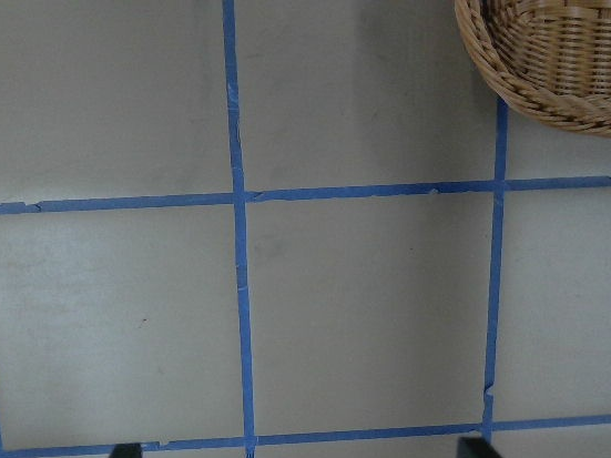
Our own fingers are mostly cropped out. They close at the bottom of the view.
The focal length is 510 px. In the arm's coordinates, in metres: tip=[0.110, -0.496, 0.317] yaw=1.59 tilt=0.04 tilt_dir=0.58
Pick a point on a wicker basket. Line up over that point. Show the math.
Wicker basket: pixel (540, 52)
Going straight down, the gripper lands at: (264, 284)
Gap right in the picture: about 0.237 m
Gap up in the picture: about 0.198 m
Picture right, in the arm's axes = (cos(yaw), sin(yaw)) = (cos(1.59), sin(1.59)) = (-0.019, 1.000)
Picture up, in the arm's axes = (-sin(yaw), cos(yaw)) = (-1.000, -0.019)
Move = gap right * picture right + gap up * picture up = 0.237 * (-0.019, 1.000) + 0.198 * (-1.000, -0.019) = (-0.203, 0.233) m
New position = tip + move = (0.110, -0.496) + (-0.203, 0.233) = (-0.093, -0.263) m
Length of the move = sqrt((-0.203)^2 + 0.233^2) = 0.309 m
Lined up already (within 0.02 m)? 0.309 >= 0.02, so no
